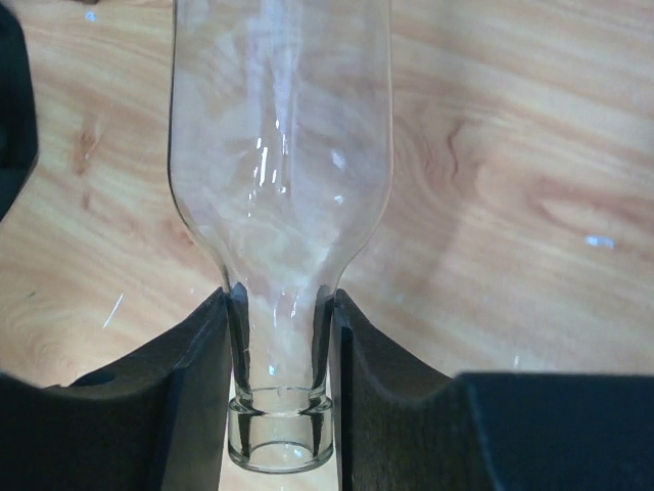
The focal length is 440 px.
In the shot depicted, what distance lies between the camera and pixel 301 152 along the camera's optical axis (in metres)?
0.13

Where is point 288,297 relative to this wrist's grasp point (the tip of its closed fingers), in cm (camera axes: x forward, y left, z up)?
(-2.4, -0.4, 0.4)

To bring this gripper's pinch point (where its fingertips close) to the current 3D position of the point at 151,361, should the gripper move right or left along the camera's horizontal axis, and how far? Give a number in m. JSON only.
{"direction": "left", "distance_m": 0.019}

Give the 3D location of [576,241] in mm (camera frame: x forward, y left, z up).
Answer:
(178, -98, 1)

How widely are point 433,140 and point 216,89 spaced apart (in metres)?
0.10

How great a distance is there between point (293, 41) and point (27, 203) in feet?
0.72

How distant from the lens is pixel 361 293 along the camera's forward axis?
0.660ft

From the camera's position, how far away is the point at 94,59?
25.0 cm

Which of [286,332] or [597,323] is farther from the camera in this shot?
[597,323]

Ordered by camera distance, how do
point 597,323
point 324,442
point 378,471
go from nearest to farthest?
point 378,471, point 324,442, point 597,323

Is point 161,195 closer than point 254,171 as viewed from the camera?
No

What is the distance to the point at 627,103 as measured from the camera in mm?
175

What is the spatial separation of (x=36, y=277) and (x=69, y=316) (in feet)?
0.12

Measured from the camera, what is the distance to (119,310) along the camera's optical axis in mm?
238

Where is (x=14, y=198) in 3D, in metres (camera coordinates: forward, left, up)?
(0.263, 0.196, 0.029)

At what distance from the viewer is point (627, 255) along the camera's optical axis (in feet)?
0.57

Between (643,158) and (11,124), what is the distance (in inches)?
12.75

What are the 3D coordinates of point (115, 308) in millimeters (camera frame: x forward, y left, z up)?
(239, 118, -35)

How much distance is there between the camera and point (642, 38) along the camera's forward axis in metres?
0.17

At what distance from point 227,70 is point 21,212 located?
8.25 inches

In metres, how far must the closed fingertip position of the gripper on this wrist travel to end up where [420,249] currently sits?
0.07

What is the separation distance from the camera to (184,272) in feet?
0.75

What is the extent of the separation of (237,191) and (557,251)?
13.0cm

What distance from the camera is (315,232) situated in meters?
0.13

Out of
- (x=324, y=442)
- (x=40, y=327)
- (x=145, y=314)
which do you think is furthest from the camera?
(x=40, y=327)

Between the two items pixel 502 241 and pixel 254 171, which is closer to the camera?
pixel 254 171

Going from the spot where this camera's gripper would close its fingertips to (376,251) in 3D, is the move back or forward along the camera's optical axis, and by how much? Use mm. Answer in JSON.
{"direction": "forward", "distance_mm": 51}
